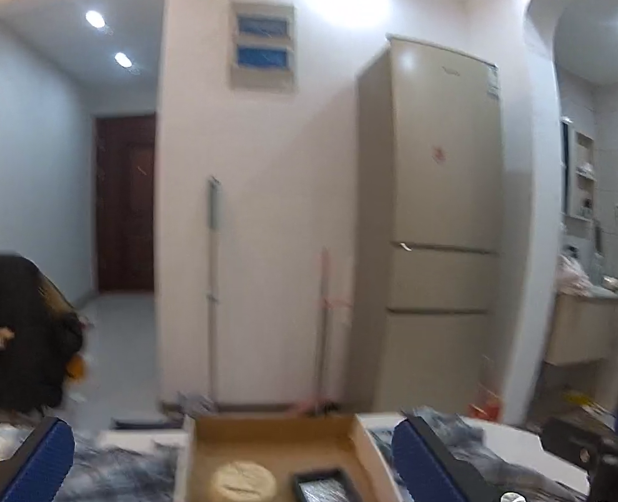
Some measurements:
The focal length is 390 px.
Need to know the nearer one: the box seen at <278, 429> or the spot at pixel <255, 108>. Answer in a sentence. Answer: Out of the box seen at <278, 429> and the spot at pixel <255, 108>, closest to the camera is the box seen at <278, 429>.
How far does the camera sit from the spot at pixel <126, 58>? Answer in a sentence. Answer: The depth at the spot at pixel <126, 58> is 2.91 m.
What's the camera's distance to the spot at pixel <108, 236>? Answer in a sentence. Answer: In camera coordinates, the spot at pixel <108, 236> has a depth of 3.99 m.
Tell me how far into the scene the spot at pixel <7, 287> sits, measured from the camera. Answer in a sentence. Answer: The spot at pixel <7, 287> is at a depth of 1.10 m.
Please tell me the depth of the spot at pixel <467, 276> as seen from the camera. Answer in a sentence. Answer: The picture puts the spot at pixel <467, 276> at a depth of 1.47 m.
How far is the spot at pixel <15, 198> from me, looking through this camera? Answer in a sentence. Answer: The distance between the lens and the spot at pixel <15, 198> is 2.21 m.
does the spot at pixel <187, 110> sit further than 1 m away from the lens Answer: Yes.
